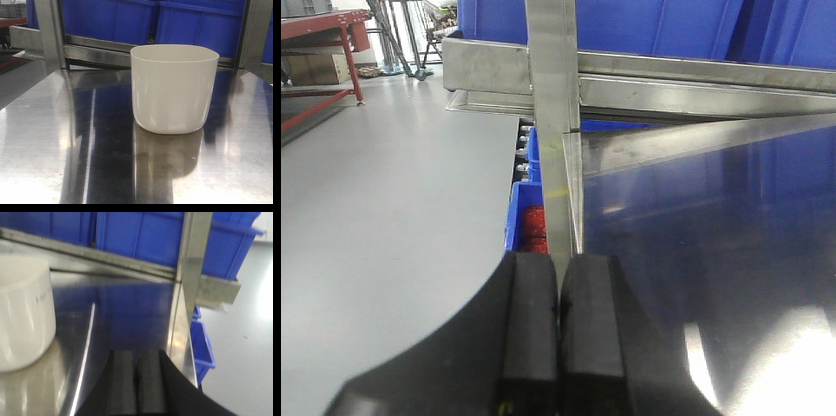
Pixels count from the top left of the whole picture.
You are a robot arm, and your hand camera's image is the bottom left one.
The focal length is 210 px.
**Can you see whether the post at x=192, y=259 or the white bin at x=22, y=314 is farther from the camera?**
It would be the post.

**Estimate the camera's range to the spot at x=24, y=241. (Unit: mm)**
Looks like 587 millimetres.

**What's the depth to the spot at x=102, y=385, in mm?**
Depth: 85 millimetres.

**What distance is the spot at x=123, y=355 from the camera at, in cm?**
I'd estimate 10.4 centimetres.

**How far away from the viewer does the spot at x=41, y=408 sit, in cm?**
It's 24.5 centimetres away.

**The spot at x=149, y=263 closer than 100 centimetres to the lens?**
yes

